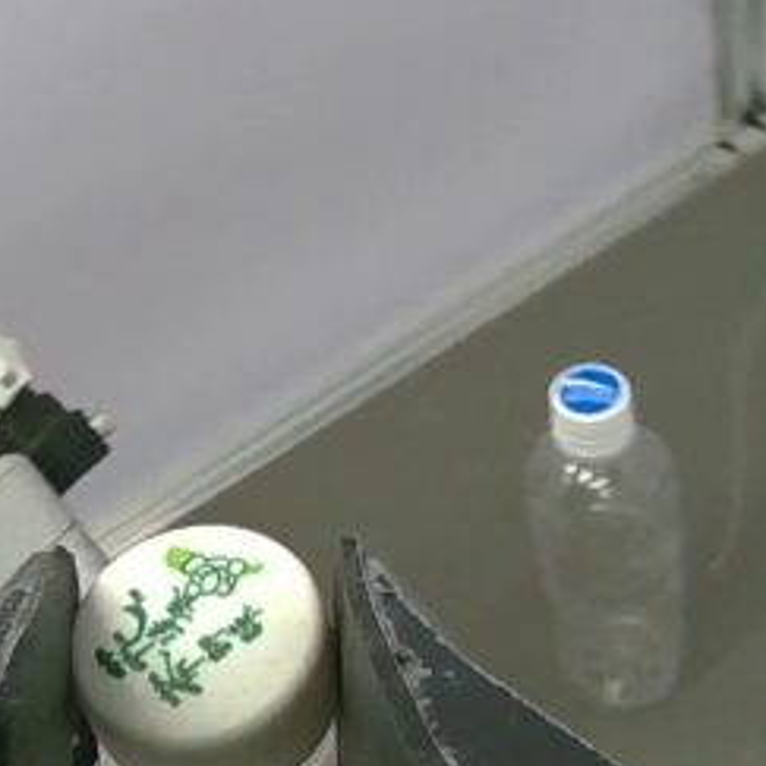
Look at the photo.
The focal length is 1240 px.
Would a 0.02 m gap between the fingers be too small for the white cap seen at (591, 395)?
[A] Yes
[B] No
[A] Yes
With respect to the white cap seen at (591, 395), what is the relative position of the bottle seen at (603, 490) along the camera's left/right, up/down and forward/back axes?
[A] 0.012 m right / 0.038 m down / 0.024 m forward
[B] 0.012 m right / 0.038 m up / 0.024 m forward
[A] 0.012 m right / 0.038 m down / 0.024 m forward
